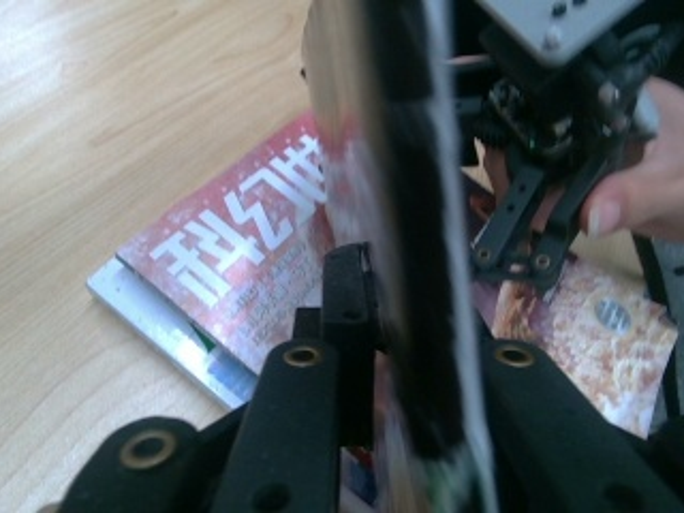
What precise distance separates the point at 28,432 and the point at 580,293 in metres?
0.29

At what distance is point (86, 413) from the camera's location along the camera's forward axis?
0.669 ft

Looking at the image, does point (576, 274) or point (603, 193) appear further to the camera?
point (576, 274)

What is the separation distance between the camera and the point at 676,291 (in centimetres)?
138.9

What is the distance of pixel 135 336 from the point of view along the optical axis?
8.93 inches

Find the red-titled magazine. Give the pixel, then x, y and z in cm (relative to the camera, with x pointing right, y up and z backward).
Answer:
(236, 240), at (-5.4, 0.8, -23.3)

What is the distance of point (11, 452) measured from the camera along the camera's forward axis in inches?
7.43

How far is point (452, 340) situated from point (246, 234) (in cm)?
19.3

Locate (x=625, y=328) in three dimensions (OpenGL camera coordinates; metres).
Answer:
(0.167, -0.042, -0.274)

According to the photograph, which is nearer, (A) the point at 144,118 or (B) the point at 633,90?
(B) the point at 633,90

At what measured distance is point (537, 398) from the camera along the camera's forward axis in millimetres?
63

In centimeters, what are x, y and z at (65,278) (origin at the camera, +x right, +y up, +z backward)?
(-14.1, -1.1, -23.1)

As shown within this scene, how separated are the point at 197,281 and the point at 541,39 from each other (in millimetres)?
172

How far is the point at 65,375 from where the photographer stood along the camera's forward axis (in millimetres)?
209

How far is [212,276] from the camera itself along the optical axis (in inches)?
8.63

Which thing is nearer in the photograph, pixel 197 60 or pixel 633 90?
pixel 633 90

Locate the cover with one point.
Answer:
(415, 214)

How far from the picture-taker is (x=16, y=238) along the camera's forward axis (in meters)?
0.23

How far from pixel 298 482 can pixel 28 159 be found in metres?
0.28
